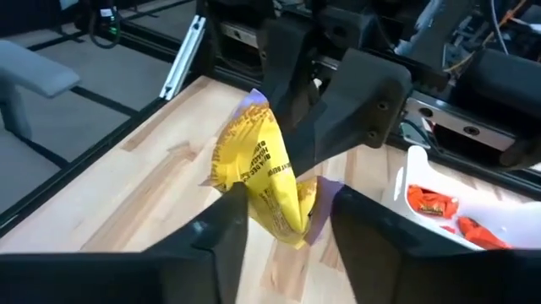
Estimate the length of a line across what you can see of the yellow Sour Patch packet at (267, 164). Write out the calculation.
True size: about 4.5 cm
Edge pixels: (224, 129), (314, 203)
Apparent size = sqrt((314 - 224)^2 + (203 - 129)^2) = 117 px
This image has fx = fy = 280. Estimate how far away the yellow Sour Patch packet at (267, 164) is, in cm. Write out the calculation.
Depth = focal length * true size / apparent size = 280 * 4.5 / 117 = 10.8 cm
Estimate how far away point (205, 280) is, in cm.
5.3
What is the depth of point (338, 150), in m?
0.139
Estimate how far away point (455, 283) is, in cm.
4.8
